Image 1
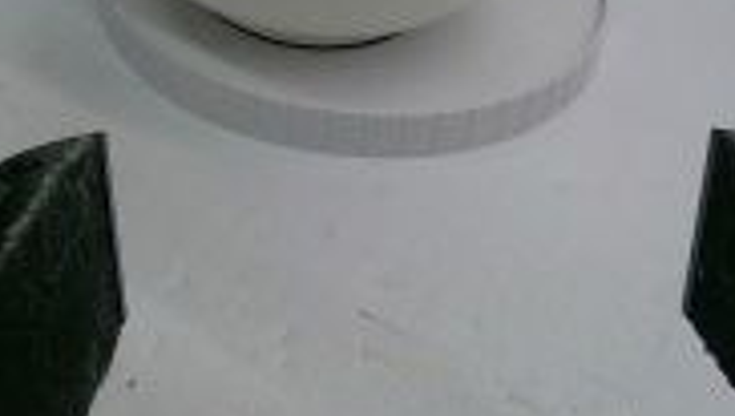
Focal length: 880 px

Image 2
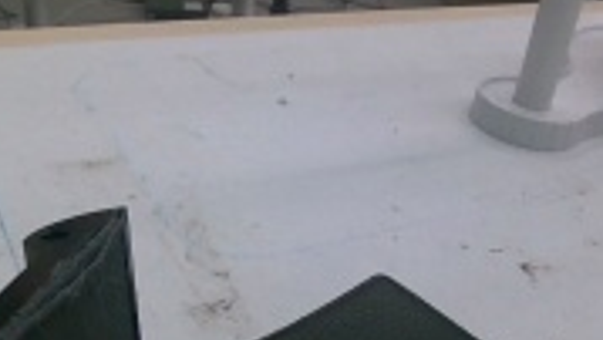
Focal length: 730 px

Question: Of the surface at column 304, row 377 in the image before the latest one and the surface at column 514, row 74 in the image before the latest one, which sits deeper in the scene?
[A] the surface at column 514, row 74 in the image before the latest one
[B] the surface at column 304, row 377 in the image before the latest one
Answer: [A] the surface at column 514, row 74 in the image before the latest one

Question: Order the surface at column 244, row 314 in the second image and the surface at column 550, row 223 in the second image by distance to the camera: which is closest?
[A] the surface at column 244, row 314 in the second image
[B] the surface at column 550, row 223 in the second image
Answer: [A] the surface at column 244, row 314 in the second image

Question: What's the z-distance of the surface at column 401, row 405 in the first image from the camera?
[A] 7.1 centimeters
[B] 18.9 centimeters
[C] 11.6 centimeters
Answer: [B] 18.9 centimeters

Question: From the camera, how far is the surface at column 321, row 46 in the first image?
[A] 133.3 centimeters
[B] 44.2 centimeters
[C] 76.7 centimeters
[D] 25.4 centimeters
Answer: [D] 25.4 centimeters

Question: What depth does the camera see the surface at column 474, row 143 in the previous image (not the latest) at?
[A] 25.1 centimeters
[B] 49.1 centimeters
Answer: [A] 25.1 centimeters

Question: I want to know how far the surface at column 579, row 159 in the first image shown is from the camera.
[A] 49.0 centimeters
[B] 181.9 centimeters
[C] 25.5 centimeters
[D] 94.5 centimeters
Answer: [C] 25.5 centimeters

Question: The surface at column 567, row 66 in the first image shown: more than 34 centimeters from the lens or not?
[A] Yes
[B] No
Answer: [B] No

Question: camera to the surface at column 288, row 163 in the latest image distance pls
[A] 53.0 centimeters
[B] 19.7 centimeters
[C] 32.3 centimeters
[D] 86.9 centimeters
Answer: [C] 32.3 centimeters

